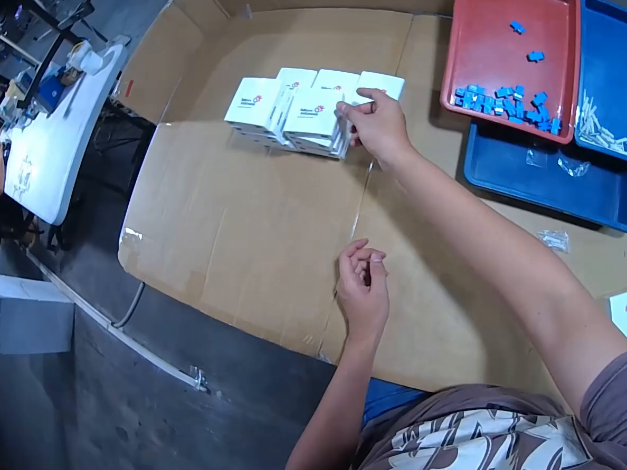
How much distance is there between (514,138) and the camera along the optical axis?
1.613 feet

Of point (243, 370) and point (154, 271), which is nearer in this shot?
point (154, 271)

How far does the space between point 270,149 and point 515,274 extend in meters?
0.500

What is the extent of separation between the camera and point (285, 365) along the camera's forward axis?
4.411 ft

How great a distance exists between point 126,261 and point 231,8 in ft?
2.367

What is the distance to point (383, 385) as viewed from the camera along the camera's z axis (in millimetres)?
518

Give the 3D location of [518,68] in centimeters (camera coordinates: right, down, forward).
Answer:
(34.5, -29.1, 42.5)

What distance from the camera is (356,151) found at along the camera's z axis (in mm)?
579

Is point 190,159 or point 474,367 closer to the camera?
point 474,367

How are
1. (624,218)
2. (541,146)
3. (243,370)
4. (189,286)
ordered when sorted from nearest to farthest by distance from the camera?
(624,218), (541,146), (189,286), (243,370)

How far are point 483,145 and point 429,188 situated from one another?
0.777 ft

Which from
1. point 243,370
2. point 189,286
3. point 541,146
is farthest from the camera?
point 243,370

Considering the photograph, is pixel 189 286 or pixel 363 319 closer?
pixel 363 319

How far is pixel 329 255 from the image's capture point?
0.567m

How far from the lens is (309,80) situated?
59.2cm

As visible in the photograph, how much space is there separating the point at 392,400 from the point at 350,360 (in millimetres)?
150

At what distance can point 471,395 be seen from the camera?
36.6 centimetres

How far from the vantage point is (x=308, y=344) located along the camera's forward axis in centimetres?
55.2

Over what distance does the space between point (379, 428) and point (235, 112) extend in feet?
1.883

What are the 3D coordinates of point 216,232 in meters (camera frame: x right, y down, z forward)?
(-0.198, -0.003, 0.644)

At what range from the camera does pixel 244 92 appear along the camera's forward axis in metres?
0.504

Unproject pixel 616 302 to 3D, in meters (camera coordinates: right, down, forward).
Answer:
(0.513, 0.123, 0.368)

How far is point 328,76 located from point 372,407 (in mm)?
637
